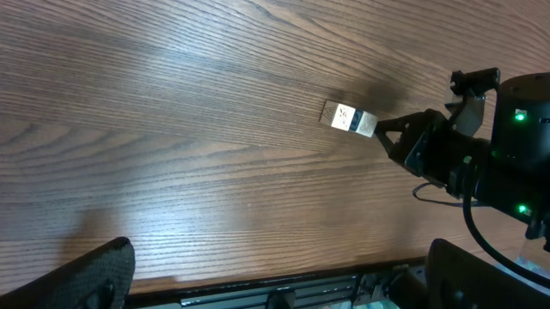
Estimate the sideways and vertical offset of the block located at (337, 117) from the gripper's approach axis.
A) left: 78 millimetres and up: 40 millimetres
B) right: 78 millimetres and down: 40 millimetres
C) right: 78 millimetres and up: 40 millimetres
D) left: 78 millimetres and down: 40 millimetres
B
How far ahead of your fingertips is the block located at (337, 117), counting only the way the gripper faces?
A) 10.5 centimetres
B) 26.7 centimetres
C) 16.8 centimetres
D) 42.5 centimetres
B
